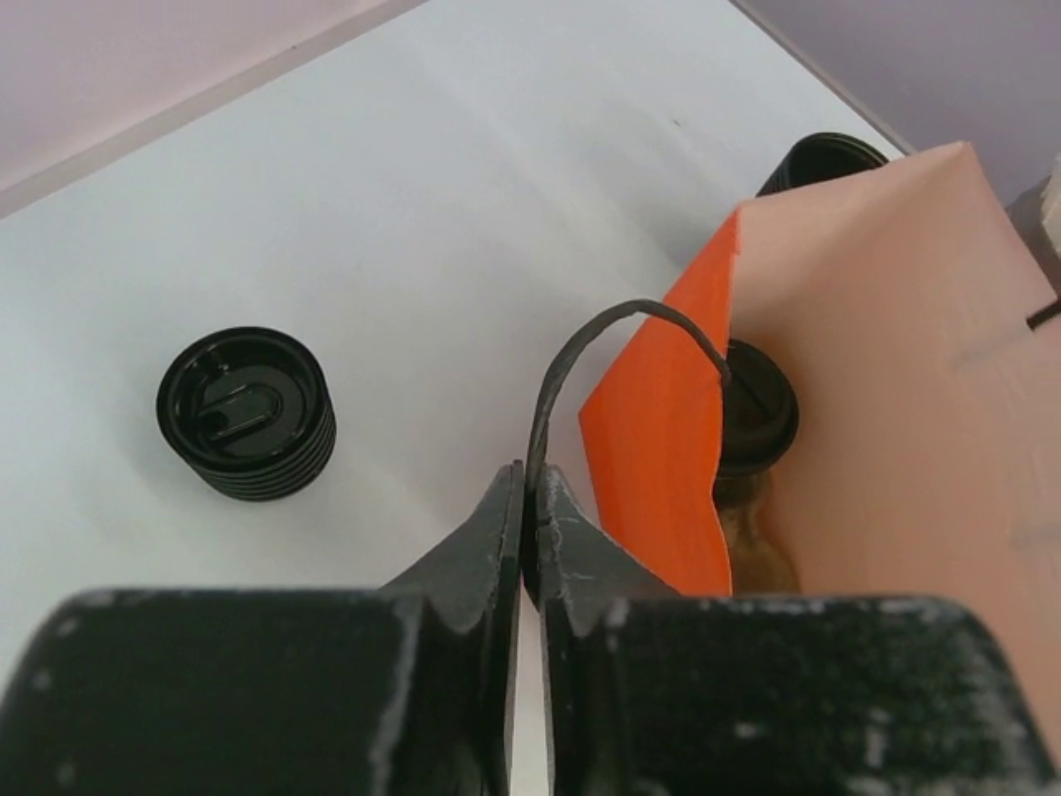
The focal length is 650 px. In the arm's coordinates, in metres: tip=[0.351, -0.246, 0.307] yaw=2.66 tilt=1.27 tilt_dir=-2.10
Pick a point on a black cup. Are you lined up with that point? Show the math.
Black cup: at (826, 156)
Going straight down, the gripper lands at: (458, 600)
Offset right in the picture ≈ 0.232 m
Offset up in the picture ≈ 0.280 m
Picture right, in the arm's axes = (cos(yaw), sin(yaw)) = (cos(2.66), sin(2.66)) = (-0.886, 0.463)
Picture up, in the arm's axes = (-sin(yaw), cos(yaw)) = (-0.463, -0.886)
Move = offset right × picture right + offset up × picture up = 0.232 × (-0.886, 0.463) + 0.280 × (-0.463, -0.886) = (-0.335, -0.141) m
Goal = tip + move = (0.351, -0.246) + (-0.335, -0.141) = (0.016, -0.387) m
Length of the move = √((-0.335)² + (-0.141)²) = 0.363 m
Lined up (within 0.02 m)? 0.363 ≥ 0.02, so no
